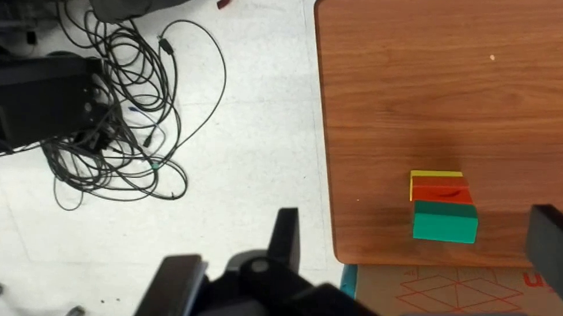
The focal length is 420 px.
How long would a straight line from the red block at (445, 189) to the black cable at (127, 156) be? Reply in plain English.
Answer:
It comes to 138.8 cm.
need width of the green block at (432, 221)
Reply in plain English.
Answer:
Roughly 4.0 cm.
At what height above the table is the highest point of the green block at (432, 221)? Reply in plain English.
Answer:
Its top is 11.9 cm up.
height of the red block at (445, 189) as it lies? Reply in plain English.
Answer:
I'd say 8.0 cm.
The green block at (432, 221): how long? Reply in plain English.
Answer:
Estimated 6.4 cm.
